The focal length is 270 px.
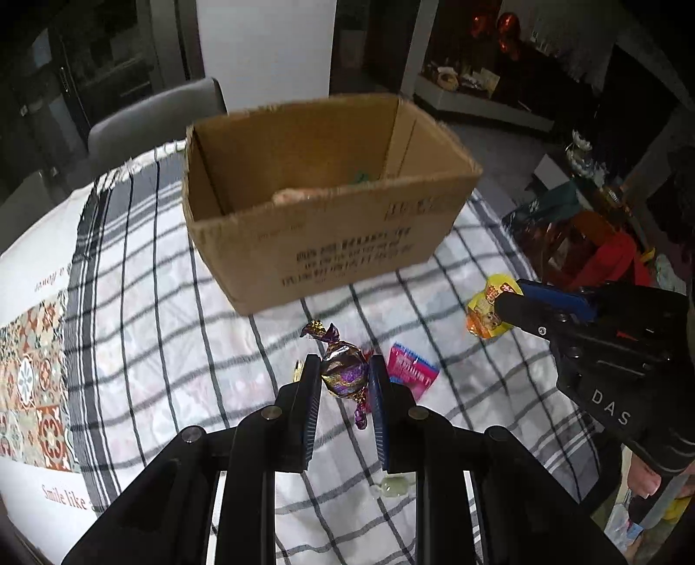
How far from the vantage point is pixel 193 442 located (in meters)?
0.061

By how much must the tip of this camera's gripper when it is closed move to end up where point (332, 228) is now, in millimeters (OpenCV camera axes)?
(-9, -83, 57)

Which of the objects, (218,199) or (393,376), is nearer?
(393,376)

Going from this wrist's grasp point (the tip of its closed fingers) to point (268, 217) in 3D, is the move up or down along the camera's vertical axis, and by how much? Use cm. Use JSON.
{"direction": "up", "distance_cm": 8.2}

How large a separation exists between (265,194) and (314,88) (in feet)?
3.868

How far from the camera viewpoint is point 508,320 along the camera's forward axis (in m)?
0.133

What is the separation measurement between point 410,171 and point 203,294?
284 millimetres

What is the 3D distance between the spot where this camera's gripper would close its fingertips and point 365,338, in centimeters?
14.7

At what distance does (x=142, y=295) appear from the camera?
0.269m

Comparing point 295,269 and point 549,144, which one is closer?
point 295,269

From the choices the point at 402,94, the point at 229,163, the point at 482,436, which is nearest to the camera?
the point at 482,436

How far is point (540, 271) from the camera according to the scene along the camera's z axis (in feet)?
1.305

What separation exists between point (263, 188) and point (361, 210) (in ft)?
0.579

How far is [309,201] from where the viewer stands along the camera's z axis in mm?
154

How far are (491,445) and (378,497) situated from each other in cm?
20.8

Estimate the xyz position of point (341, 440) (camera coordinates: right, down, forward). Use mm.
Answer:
(-3, 138, 228)

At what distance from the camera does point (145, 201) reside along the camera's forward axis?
1.110ft

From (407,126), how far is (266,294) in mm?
241

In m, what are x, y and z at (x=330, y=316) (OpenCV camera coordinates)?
(-0.014, 0.022, 0.282)

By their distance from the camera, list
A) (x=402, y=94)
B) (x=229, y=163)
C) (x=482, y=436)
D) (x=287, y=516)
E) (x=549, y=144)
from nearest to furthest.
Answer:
(x=482, y=436) → (x=287, y=516) → (x=229, y=163) → (x=402, y=94) → (x=549, y=144)

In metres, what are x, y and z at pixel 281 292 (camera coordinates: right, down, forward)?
(-0.060, -0.003, 0.249)

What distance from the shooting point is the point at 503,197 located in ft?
5.034

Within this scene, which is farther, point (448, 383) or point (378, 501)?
point (448, 383)

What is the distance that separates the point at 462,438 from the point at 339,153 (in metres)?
0.315

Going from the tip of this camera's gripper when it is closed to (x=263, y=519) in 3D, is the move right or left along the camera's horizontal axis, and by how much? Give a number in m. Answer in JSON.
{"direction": "left", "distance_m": 0.018}

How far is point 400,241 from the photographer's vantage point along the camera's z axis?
0.243 metres

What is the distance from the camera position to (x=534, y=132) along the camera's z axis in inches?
86.64
